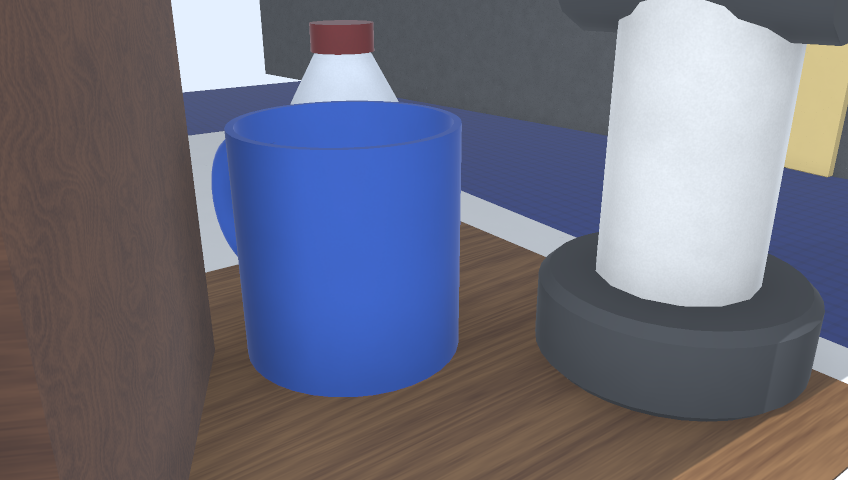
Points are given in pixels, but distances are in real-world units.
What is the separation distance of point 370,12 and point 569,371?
4.38m

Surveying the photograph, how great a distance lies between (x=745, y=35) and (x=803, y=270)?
6.345ft

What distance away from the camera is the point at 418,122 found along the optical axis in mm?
296

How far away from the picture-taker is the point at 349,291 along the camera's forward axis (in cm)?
24.3

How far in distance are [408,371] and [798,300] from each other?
142mm

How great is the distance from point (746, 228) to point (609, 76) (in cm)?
326.1

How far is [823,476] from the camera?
21.7cm

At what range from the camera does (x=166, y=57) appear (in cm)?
22.6

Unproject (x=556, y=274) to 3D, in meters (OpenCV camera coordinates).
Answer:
(0.051, 0.013, 0.274)

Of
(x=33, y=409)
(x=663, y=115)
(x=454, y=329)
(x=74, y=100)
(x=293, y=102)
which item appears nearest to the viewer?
(x=33, y=409)

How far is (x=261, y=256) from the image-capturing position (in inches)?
9.78

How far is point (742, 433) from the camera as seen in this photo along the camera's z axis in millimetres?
237

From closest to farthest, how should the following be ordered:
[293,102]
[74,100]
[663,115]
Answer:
1. [74,100]
2. [663,115]
3. [293,102]

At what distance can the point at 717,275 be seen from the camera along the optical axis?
0.24 meters

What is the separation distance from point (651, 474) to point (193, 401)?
5.84 inches

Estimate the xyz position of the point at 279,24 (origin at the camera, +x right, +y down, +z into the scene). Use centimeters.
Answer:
(-103.8, -154.8, 508.9)

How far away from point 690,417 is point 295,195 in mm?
152

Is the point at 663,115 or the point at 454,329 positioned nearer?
the point at 663,115

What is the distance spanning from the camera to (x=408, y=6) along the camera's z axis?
13.548ft

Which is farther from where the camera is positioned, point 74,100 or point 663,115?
point 663,115

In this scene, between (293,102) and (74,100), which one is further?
(293,102)

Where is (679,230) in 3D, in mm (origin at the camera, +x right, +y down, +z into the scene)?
(86, -3, 240)

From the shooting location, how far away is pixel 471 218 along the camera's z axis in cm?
44.2
